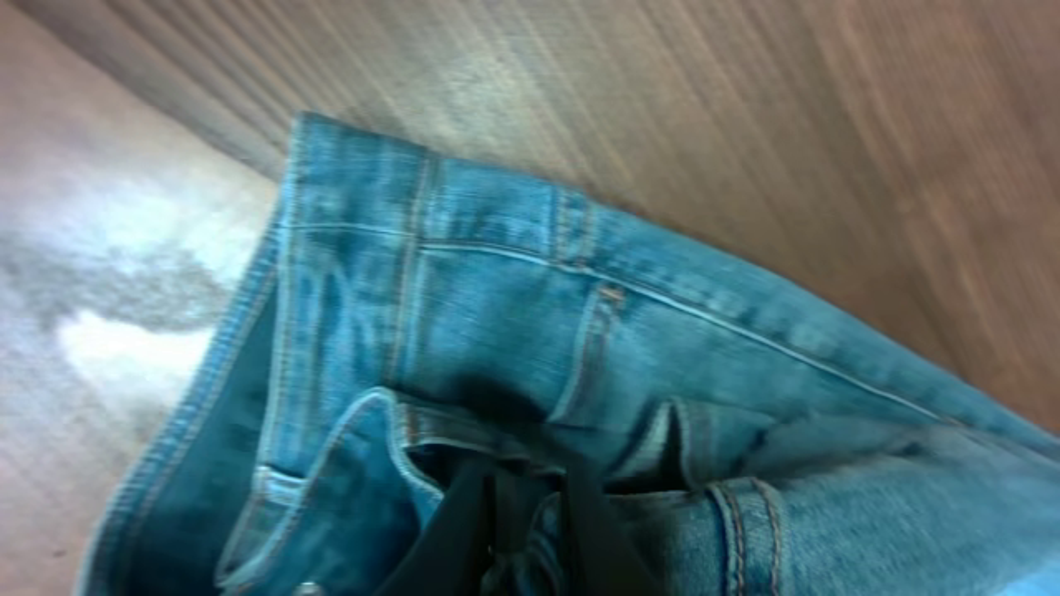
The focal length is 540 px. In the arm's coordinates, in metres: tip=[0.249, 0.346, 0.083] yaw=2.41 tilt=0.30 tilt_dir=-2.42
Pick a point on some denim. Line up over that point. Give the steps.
Denim: pixel (469, 315)
Where the gripper would land: (518, 356)
Offset right in the image ≈ -0.017 m
Offset up in the image ≈ 0.014 m
Image right, in the arm's axes = (cos(yaw), sin(yaw)) = (cos(2.41), sin(2.41)) = (-0.744, 0.668)
Image up, in the arm's axes = (-sin(yaw), cos(yaw)) = (-0.668, -0.744)
Move = offset right * image right + offset up * image up = -0.017 * (-0.744, 0.668) + 0.014 * (-0.668, -0.744) = (0.003, -0.022) m
New position = tip + move = (0.249, 0.346) + (0.003, -0.022) = (0.252, 0.324) m
Distance to move = sqrt(0.003^2 + (-0.022)^2) = 0.022 m
Lined up before the move (within 0.02 m)? 0.022 >= 0.02, so no
